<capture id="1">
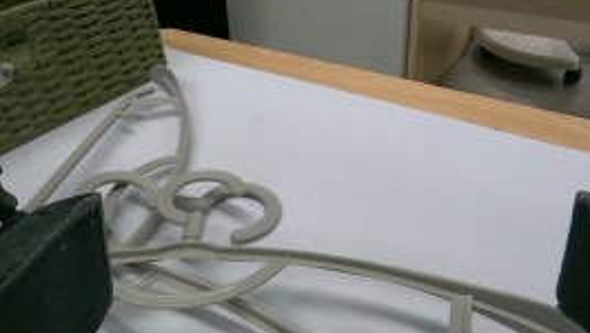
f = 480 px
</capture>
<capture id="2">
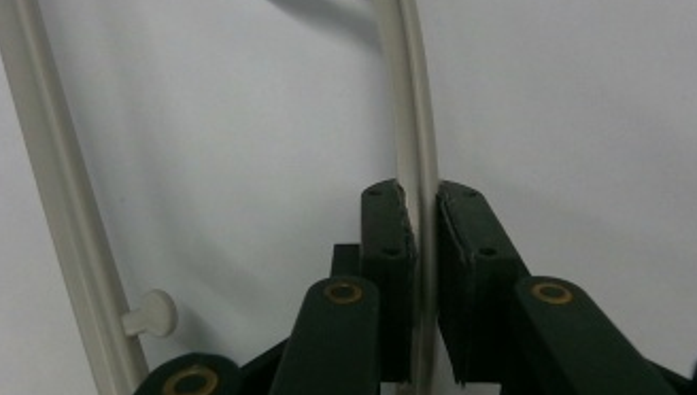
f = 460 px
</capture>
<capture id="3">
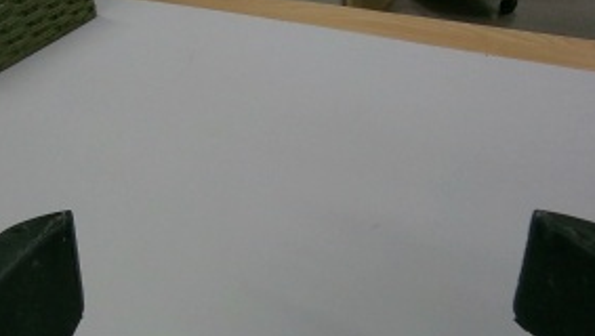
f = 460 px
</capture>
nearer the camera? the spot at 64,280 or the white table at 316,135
the spot at 64,280
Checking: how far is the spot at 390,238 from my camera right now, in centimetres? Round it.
26 centimeters
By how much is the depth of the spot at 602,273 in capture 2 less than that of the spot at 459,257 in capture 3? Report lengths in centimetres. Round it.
14 centimeters
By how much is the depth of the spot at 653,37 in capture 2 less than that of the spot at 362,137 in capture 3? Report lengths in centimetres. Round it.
21 centimeters
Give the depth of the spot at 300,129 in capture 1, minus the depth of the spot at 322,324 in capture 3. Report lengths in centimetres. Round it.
23 centimeters
